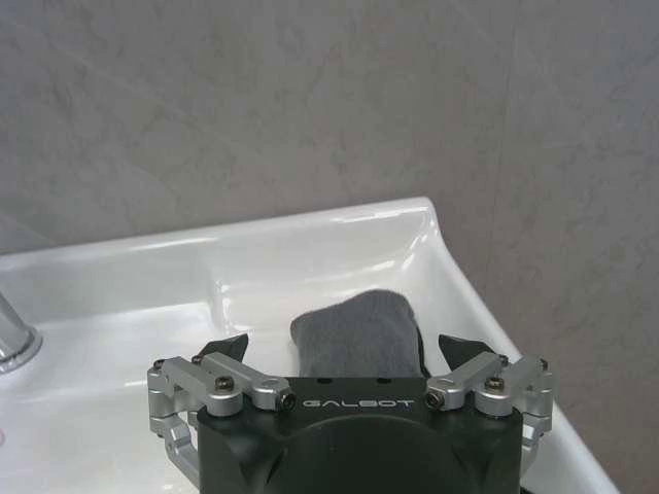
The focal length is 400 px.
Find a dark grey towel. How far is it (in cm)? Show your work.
Position in the image: (362, 337)
Edges: (293, 337), (418, 332)
Apparent size = √((418 − 293)² + (337 − 332)²) = 125 px
Actual size ≈ 9.0 cm
Depth = focal length × actual size / apparent size = 400 × 9.0 / 125 = 28.8 cm
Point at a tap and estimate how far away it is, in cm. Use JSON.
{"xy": [22, 340], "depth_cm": 34.7}
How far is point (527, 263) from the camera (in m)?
0.457
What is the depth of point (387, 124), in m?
0.356
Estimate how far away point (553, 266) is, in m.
0.462
